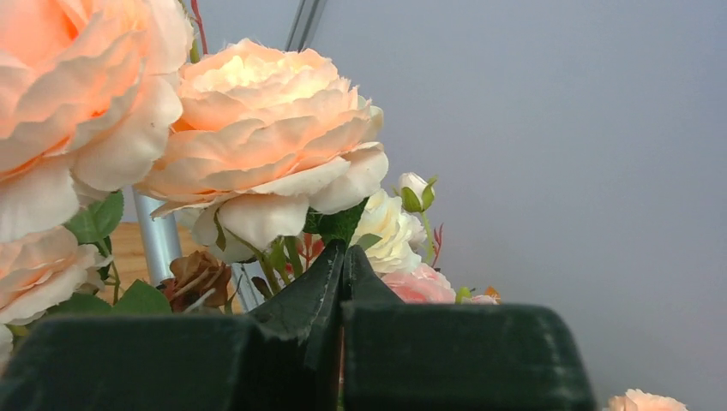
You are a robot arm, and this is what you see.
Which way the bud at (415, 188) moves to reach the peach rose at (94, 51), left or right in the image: left.
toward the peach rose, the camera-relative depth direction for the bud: closer
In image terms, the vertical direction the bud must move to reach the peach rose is up.
